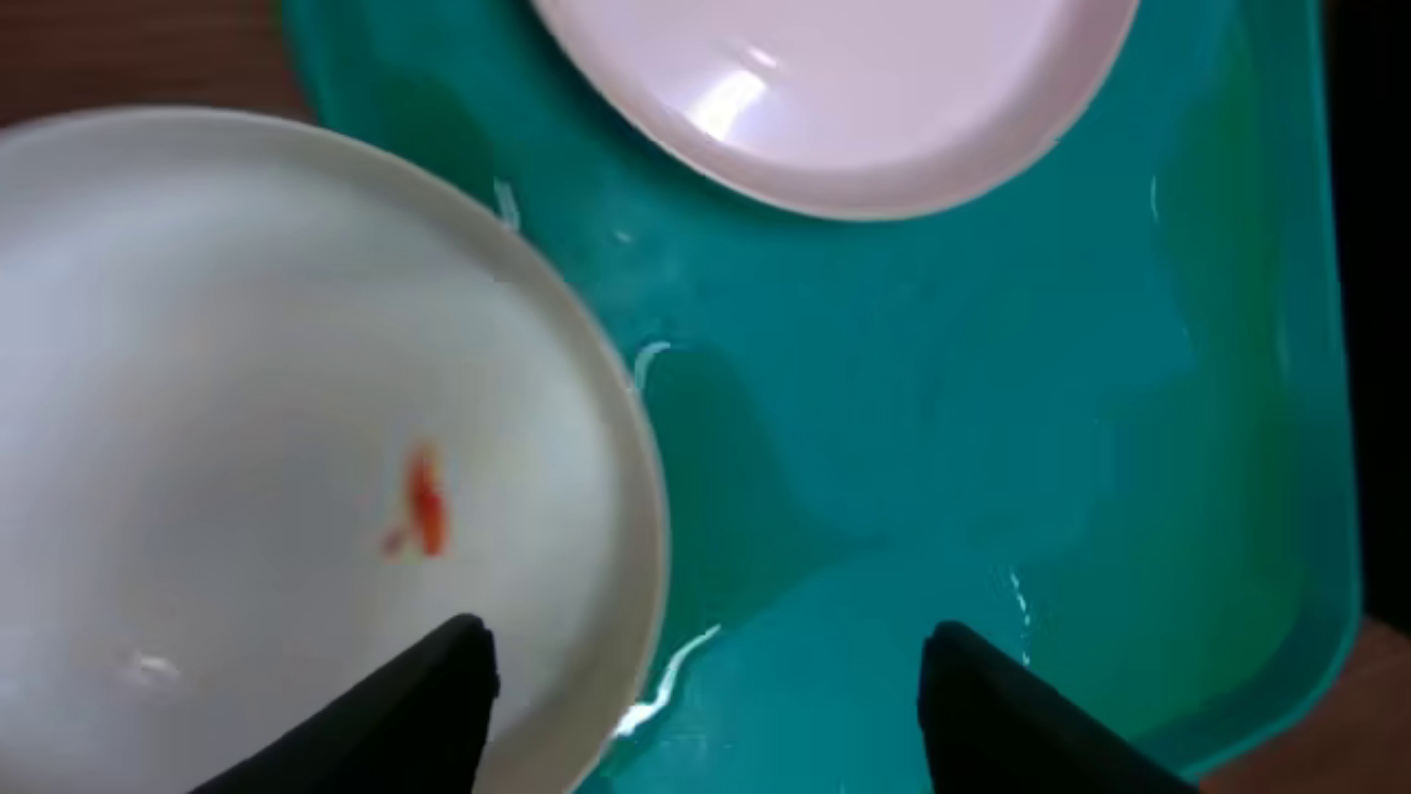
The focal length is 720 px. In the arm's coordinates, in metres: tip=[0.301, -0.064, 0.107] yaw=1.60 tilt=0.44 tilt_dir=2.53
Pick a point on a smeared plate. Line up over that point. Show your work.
Smeared plate: pixel (281, 318)
Going straight down, the gripper lands at: (602, 490)
Error right in the image ≈ -0.073 m
Error up in the image ≈ 0.044 m
Image right, in the arm's axes = (cos(yaw), sin(yaw)) = (cos(1.60), sin(1.60)) = (-0.029, 1.000)
Image up, in the arm's axes = (-sin(yaw), cos(yaw)) = (-1.000, -0.029)
Move = error right · image right + error up · image up = -0.073 · (-0.029, 1.000) + 0.044 · (-1.000, -0.029) = (-0.042, -0.074) m
Goal = tip + move = (0.301, -0.064) + (-0.042, -0.074) = (0.259, -0.138) m
Length of the move = √((-0.042)² + (-0.074)²) = 0.085 m
Lined up before moving (within 0.02 m)? 0.085 ≥ 0.02, so no
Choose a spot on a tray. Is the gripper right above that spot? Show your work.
Tray: pixel (997, 400)
Going straight down, the gripper lands at: (602, 490)
Error right in the image ≈ 0.130 m
Error up in the image ≈ 0.020 m
Image right, in the arm's axes = (cos(yaw), sin(yaw)) = (cos(1.60), sin(1.60)) = (-0.029, 1.000)
Image up, in the arm's axes = (-sin(yaw), cos(yaw)) = (-1.000, -0.029)
Move = error right · image right + error up · image up = 0.130 · (-0.029, 1.000) + 0.020 · (-1.000, -0.029) = (-0.024, 0.129) m
Goal = tip + move = (0.301, -0.064) + (-0.024, 0.129) = (0.277, 0.065) m
Length of the move = √((-0.024)² + 0.129²) = 0.131 m
Lined up (within 0.02 m)? 0.131 ≥ 0.02, so no
